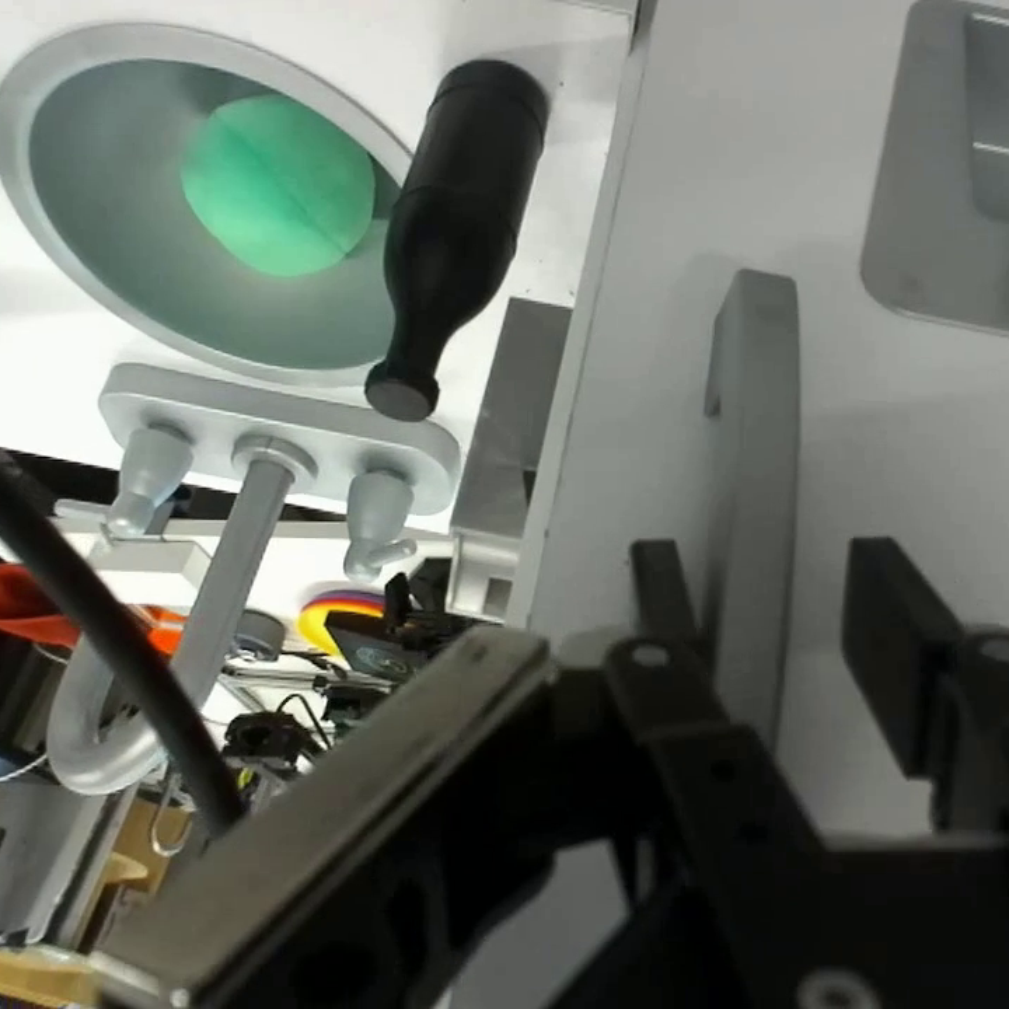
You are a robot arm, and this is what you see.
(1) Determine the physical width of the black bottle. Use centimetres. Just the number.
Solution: 3.2
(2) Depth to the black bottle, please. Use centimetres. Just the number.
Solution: 26.1
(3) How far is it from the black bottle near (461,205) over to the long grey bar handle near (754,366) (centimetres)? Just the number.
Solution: 10.8
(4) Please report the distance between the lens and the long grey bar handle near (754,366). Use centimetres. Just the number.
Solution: 19.0
